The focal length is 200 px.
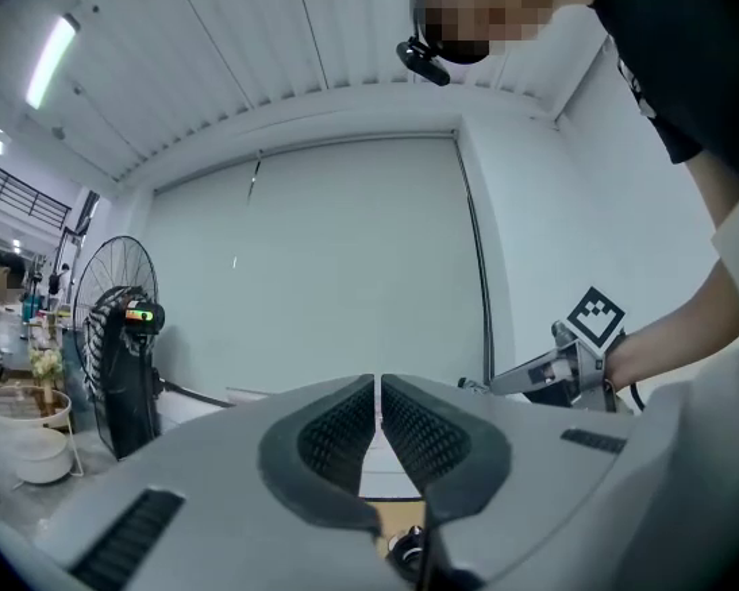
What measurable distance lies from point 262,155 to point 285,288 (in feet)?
4.34

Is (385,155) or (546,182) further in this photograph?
(385,155)

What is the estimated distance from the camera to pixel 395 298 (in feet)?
4.11

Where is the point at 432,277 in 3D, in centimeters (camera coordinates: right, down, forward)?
(40.0, -11.3, 124.5)

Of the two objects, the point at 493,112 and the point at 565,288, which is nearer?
the point at 565,288

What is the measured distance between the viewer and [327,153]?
1457 mm

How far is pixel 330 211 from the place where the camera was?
1.38 metres

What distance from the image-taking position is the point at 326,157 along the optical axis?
1.45 m

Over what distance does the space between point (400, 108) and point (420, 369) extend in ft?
6.00

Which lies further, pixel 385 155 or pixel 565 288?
pixel 385 155

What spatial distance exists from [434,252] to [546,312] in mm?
763

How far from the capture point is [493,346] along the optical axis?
1.13m

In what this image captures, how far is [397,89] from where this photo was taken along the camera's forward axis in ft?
3.71

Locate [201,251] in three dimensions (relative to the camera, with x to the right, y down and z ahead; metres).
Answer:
(-1.454, -0.355, 1.468)

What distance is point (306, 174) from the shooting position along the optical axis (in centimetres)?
144.7

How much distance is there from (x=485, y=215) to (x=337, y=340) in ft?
4.05

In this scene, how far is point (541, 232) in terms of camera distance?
975 mm

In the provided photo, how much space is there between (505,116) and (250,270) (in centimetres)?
237.8

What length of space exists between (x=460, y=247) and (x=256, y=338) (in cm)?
151.2

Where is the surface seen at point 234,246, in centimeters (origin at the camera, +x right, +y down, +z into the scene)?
(-107.5, -37.5, 142.9)

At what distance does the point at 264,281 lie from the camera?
135.8 centimetres
